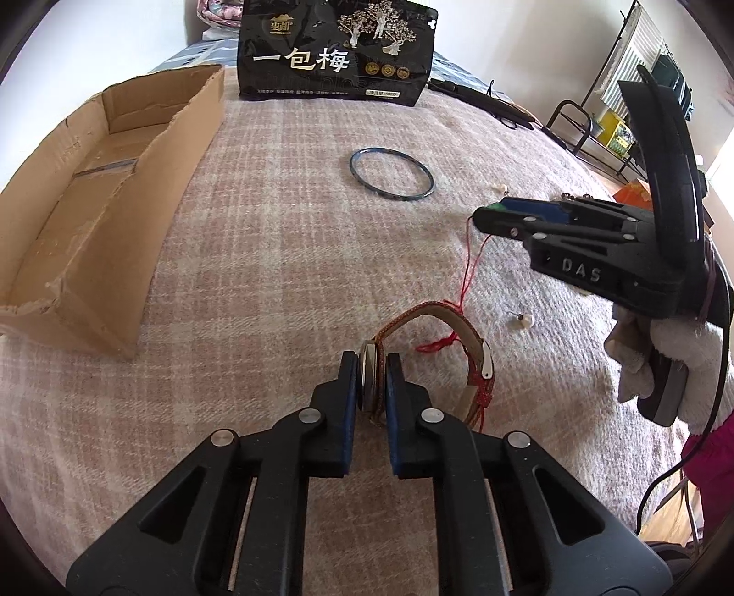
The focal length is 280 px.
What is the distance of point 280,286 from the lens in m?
0.141

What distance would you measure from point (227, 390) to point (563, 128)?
8.388 feet

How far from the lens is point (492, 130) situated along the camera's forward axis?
346 mm

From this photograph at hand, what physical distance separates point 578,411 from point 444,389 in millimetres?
107

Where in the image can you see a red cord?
[468, 271]

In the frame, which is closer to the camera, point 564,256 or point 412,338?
point 564,256

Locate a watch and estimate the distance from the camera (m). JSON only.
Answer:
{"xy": [367, 381], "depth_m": 0.104}

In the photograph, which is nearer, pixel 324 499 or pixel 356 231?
pixel 324 499

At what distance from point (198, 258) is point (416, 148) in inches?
8.45

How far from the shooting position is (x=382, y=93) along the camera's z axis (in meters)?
0.293

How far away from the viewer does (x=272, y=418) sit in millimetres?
108

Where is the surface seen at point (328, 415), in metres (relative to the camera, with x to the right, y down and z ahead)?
(-0.012, 0.038, 0.079)

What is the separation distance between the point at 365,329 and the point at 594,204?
0.194 m

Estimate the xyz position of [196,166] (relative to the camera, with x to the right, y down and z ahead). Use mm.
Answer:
(-132, -94, 173)

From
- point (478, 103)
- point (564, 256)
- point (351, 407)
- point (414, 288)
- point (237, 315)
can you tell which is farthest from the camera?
point (478, 103)

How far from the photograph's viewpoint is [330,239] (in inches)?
6.44

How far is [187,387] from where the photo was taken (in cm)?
10.4

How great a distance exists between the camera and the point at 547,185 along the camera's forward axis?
0.920ft

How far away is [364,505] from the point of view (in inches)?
3.74
